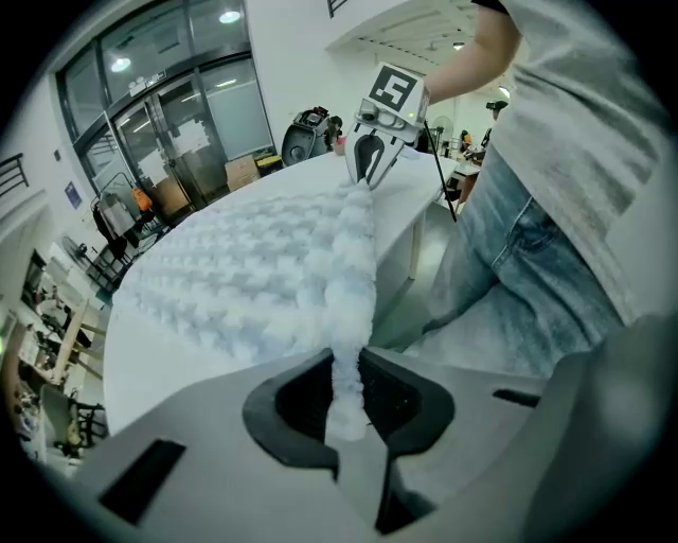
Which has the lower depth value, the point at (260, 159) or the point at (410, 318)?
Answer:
the point at (410, 318)
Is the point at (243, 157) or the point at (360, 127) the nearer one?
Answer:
the point at (360, 127)
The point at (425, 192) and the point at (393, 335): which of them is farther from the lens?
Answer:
the point at (393, 335)
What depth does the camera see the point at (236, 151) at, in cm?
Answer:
218.9cm
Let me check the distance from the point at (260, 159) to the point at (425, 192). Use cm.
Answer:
315.0cm
